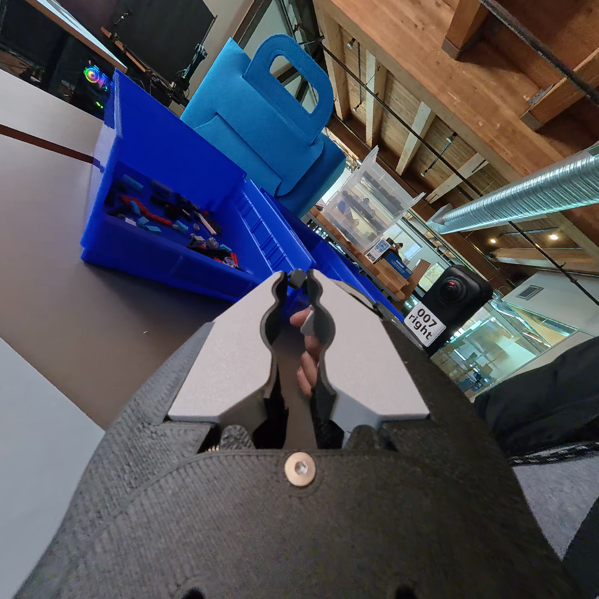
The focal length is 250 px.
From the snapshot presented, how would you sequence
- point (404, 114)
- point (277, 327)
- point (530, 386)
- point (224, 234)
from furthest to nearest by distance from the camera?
1. point (404, 114)
2. point (224, 234)
3. point (530, 386)
4. point (277, 327)

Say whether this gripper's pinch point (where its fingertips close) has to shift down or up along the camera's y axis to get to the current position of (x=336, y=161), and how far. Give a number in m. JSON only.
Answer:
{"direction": "up", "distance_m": 0.274}

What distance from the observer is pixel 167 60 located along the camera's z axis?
10.815ft

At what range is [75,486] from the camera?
11.0 cm

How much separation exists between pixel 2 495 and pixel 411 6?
4718 mm

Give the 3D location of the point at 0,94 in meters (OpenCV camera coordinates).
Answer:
(-0.340, -0.233, 0.286)

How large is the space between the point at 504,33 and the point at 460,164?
85.75 inches

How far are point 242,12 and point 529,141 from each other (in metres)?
4.39

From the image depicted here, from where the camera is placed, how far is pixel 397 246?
332.3cm

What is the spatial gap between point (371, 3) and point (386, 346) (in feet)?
15.42

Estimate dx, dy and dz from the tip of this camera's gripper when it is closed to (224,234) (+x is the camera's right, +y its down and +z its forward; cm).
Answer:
(-13.2, -9.9, 29.0)

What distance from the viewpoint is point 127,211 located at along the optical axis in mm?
288

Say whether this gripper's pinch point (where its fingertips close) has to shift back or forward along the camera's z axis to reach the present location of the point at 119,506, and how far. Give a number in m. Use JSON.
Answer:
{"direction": "back", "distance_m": 0.107}

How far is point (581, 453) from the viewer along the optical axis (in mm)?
232

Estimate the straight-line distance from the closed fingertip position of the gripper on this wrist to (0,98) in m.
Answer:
0.41

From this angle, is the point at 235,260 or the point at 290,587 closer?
the point at 290,587

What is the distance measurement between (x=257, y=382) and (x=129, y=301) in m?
0.18

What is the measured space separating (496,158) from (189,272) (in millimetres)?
4150

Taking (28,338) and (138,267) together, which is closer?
(28,338)

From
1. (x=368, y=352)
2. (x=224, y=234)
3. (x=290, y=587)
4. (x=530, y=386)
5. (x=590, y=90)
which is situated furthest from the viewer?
(x=590, y=90)

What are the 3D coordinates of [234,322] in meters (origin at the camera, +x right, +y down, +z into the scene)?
(-0.024, 0.009, 0.095)

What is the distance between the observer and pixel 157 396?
69mm

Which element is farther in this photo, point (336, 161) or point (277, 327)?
point (336, 161)

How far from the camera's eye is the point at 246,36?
3.96 meters

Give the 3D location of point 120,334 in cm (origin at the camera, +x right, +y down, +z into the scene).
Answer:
(-12.7, 2.5, 17.9)

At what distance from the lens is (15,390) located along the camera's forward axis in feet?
0.39

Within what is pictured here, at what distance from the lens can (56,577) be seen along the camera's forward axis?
0.04 metres
